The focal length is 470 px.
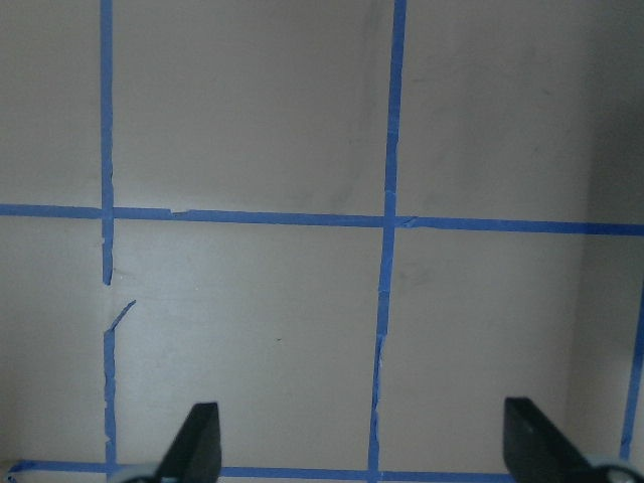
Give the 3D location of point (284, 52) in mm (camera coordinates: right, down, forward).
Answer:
(-37, -157, 392)

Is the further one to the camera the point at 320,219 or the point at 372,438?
the point at 372,438

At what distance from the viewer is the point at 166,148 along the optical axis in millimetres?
401

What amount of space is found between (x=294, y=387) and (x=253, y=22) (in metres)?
0.32

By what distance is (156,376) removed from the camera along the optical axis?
0.43 metres

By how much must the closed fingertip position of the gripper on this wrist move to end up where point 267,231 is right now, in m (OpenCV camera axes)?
(-0.064, -0.066, 0.252)

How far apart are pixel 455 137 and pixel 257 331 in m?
0.25

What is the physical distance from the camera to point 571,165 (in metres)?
0.41

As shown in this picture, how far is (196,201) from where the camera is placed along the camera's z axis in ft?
1.34

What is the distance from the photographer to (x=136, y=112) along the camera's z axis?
0.40 metres

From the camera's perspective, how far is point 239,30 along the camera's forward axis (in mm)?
389

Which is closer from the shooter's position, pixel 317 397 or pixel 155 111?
pixel 155 111

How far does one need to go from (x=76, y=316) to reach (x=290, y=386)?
0.20m

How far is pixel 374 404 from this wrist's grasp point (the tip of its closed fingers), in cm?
29.1

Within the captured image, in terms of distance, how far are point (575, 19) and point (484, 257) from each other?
214 mm

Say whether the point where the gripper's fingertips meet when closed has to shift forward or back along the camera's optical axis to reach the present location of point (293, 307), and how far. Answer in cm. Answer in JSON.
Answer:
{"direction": "forward", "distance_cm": 26.1}

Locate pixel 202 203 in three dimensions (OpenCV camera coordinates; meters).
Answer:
(-0.110, -0.031, 0.408)

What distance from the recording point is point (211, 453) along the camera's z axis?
0.442ft

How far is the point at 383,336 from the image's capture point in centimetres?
42.5

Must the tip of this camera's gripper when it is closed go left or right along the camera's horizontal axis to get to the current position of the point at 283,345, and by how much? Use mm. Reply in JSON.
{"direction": "left", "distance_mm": 52}

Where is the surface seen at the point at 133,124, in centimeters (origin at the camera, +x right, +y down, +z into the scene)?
(-16.7, -9.8, 39.8)

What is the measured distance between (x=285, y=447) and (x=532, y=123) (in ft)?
1.21

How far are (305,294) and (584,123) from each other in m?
0.29

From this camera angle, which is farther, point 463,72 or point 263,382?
point 263,382

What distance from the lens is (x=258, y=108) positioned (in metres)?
0.40
